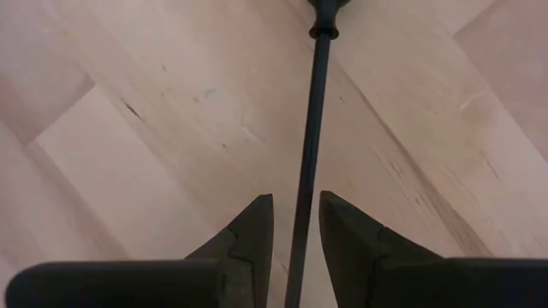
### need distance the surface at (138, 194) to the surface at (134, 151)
2.1 centimetres

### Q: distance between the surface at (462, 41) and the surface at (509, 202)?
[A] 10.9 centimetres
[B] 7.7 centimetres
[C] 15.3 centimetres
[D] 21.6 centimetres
B

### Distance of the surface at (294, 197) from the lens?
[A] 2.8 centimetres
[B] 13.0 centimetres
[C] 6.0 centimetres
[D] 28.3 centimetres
B

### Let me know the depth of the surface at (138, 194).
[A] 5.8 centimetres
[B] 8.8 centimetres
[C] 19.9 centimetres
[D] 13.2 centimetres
D

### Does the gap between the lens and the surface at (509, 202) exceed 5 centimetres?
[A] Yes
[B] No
A

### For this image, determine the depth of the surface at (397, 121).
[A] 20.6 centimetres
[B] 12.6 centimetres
B

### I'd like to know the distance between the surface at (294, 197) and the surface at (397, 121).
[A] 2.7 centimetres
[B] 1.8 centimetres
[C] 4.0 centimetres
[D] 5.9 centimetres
D

